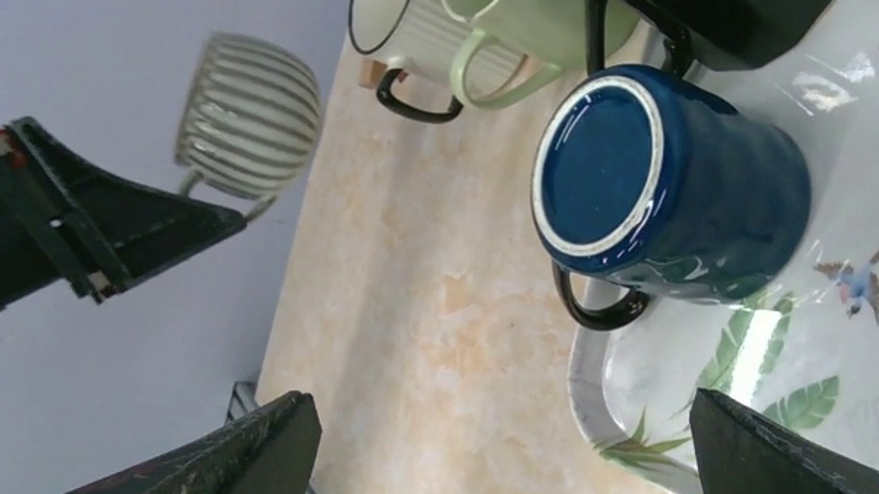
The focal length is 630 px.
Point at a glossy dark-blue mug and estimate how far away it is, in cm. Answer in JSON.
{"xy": [672, 187], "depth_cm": 21.8}
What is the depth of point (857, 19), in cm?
25.7
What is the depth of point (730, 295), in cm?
27.8
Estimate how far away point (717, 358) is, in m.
0.291
